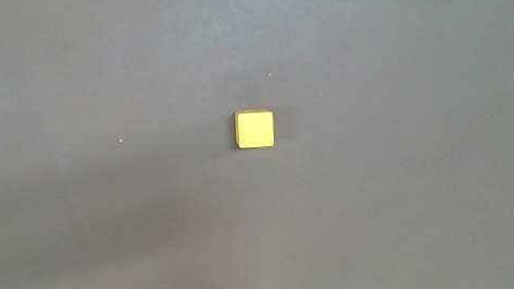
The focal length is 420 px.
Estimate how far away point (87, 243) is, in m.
0.68
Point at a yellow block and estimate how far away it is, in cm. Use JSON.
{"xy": [254, 129], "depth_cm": 59.1}
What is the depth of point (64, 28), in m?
0.61
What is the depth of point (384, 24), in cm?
60.1
